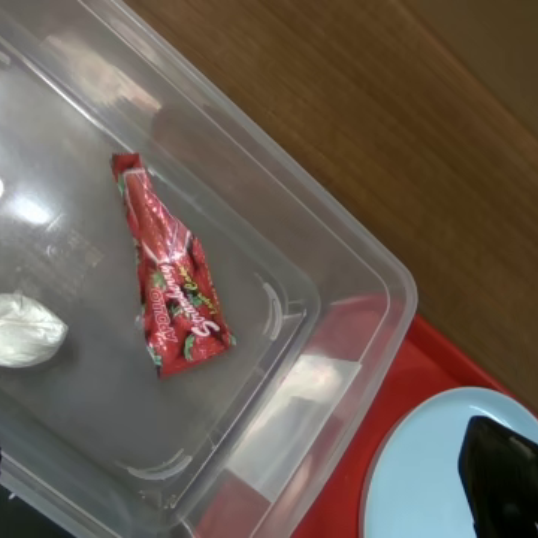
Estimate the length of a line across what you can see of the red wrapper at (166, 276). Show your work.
True span ≈ 13.5 cm
Opposite edges: (123, 154), (198, 364)
Span in the image = √((198 - 123)² + (364 - 154)²) = 223 px
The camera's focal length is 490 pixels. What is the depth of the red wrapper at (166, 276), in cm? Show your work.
Depth = focal length × true span / span in the image = 490 × 13.5 / 223 = 29.7 cm
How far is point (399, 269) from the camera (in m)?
0.244
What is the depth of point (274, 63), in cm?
37.1
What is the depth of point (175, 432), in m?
0.296
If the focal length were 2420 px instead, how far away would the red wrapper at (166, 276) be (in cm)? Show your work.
Depth = focal length × true span / span in the image = 2420 × 13.5 / 223 = 146.5 cm
